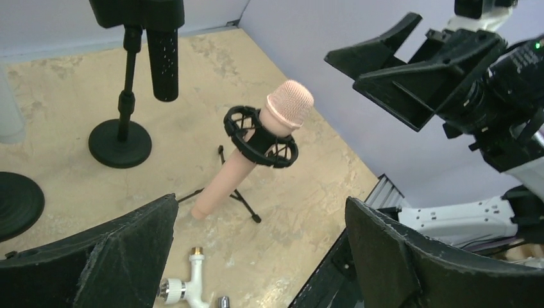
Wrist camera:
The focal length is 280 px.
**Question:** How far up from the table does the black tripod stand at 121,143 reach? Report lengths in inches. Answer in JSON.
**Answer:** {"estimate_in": 10.8}

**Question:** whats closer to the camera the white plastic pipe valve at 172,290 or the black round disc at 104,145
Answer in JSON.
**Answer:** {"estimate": "white plastic pipe valve"}

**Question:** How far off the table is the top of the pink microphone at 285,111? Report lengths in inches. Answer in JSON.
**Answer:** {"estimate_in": 14.5}

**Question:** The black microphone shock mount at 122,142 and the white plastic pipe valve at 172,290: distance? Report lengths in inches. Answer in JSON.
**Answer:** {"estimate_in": 11.5}

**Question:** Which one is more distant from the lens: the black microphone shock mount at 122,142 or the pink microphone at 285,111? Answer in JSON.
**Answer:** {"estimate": "black microphone shock mount"}

